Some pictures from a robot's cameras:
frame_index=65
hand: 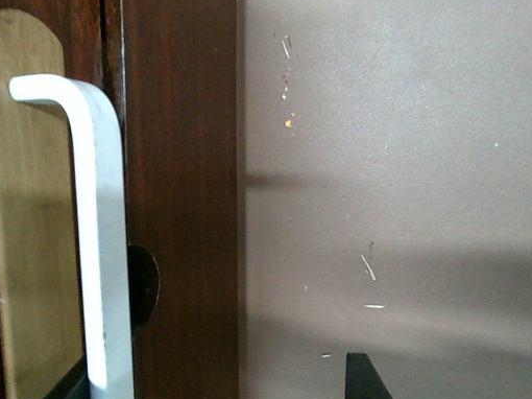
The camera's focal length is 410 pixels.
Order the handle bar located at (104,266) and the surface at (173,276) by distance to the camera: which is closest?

the handle bar located at (104,266)

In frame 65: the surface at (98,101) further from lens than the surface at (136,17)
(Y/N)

N

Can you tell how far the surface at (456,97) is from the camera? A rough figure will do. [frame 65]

215 mm

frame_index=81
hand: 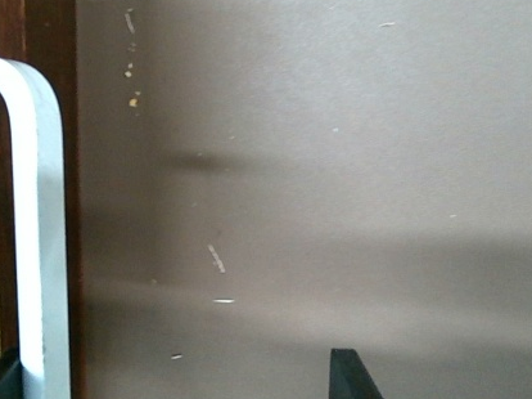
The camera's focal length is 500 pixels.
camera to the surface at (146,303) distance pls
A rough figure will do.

291 mm

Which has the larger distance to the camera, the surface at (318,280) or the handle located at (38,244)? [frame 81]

the surface at (318,280)

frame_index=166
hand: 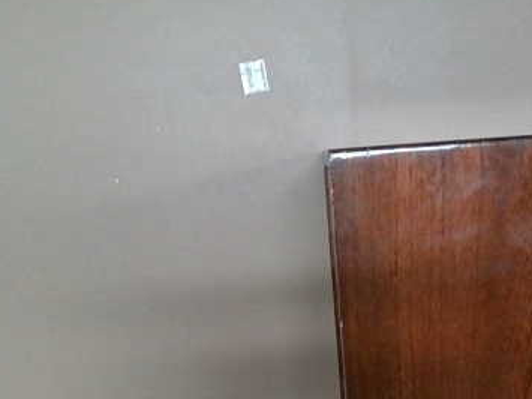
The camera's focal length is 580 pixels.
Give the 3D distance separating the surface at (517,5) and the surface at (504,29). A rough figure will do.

25 mm

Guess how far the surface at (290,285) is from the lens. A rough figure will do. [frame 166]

577 mm

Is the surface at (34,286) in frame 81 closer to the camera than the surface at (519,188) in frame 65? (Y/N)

Y

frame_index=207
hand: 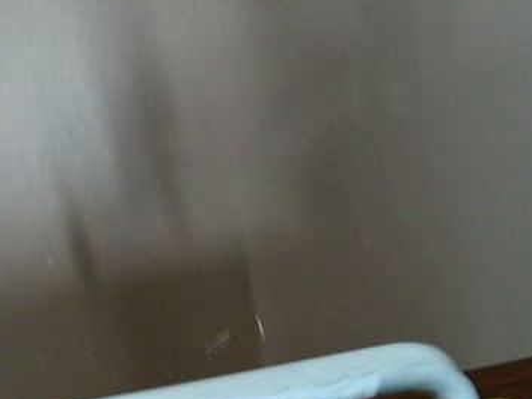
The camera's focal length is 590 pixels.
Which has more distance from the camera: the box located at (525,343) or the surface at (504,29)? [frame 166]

the surface at (504,29)

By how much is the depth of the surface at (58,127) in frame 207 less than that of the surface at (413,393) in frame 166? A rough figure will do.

110 mm

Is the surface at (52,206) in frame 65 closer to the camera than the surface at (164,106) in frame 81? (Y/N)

Y

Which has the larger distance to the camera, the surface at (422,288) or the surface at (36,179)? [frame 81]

the surface at (422,288)

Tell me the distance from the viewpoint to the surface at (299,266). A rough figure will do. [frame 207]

295 mm

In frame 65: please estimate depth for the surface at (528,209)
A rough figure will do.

208 mm

